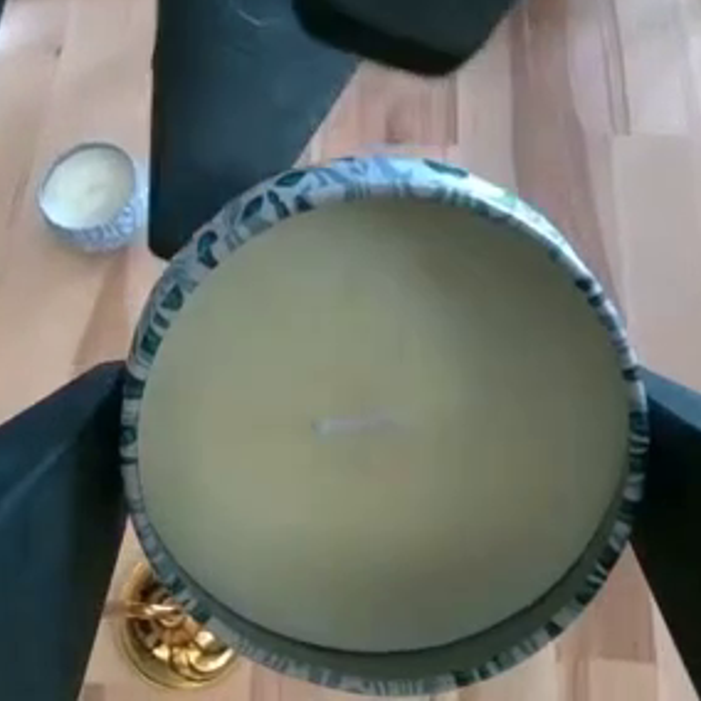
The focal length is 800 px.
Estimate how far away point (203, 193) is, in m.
0.12
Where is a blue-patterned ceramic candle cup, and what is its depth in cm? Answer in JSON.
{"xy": [386, 406], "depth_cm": 9.4}
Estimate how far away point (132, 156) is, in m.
0.47
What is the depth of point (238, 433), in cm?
9.4
